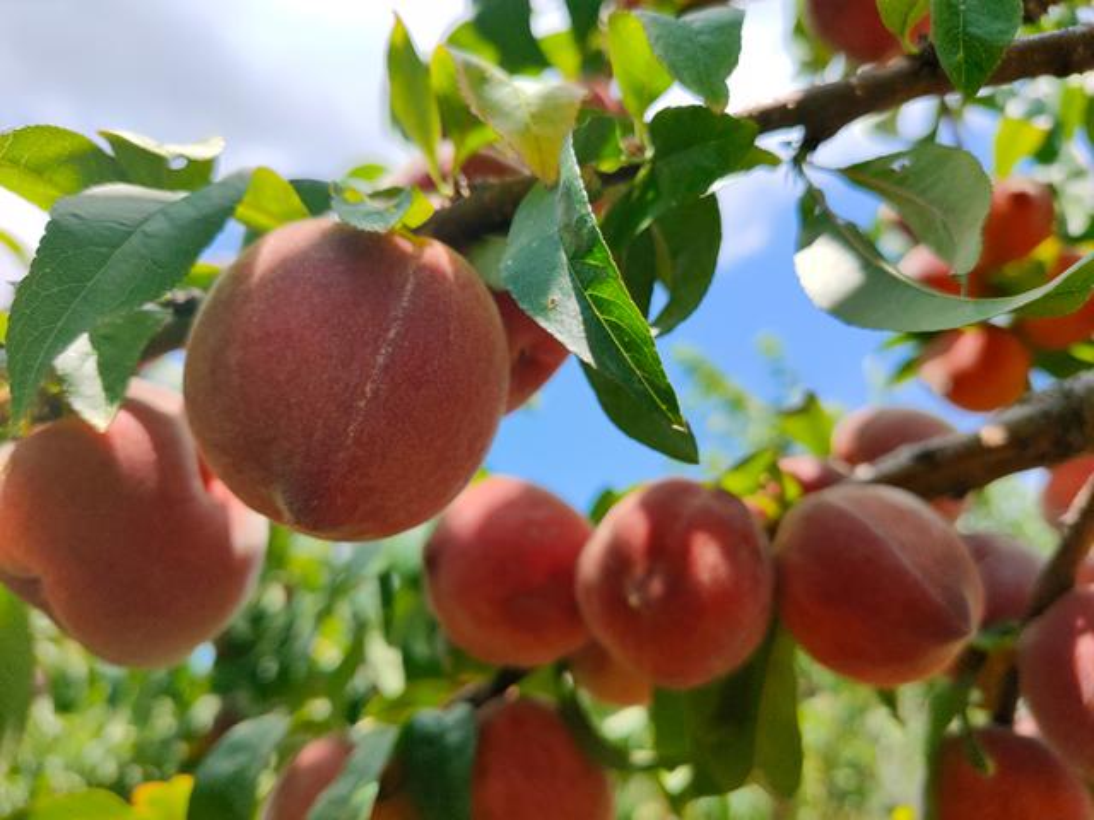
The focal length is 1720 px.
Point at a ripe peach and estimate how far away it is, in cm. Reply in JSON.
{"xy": [347, 380], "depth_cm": 38.7}
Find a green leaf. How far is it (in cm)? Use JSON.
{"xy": [585, 296], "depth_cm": 34.4}
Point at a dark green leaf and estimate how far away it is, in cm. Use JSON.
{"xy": [106, 267], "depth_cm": 37.1}
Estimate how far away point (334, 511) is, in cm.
39.4
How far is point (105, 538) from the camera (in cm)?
48.8
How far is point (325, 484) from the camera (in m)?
0.388
